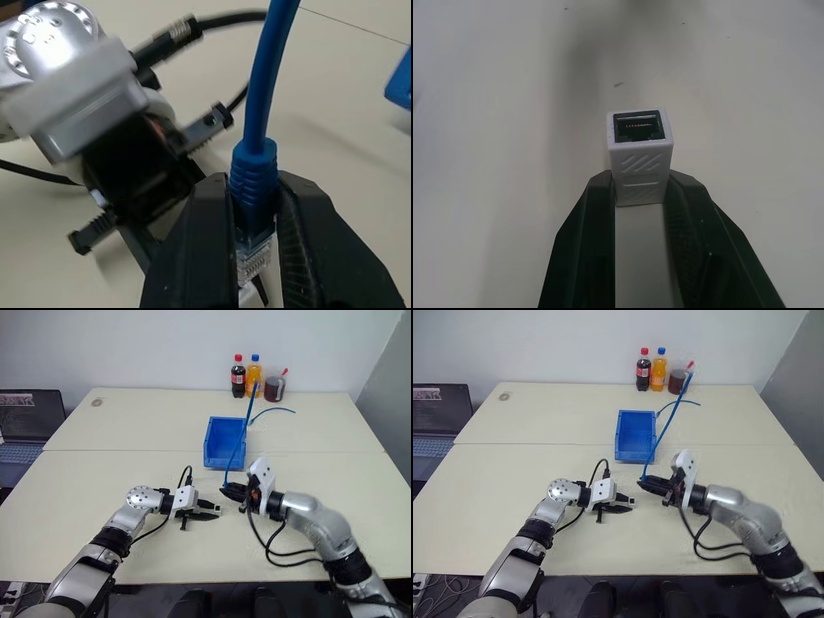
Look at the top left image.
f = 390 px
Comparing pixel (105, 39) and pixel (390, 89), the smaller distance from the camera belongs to pixel (105, 39).
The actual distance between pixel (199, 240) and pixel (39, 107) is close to 3.6in.
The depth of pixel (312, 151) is 9.9in.
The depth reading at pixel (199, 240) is 2.7in.
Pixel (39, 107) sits 5.3in from the camera.
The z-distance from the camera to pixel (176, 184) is 7.5in.
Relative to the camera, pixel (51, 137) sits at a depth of 5.4in.
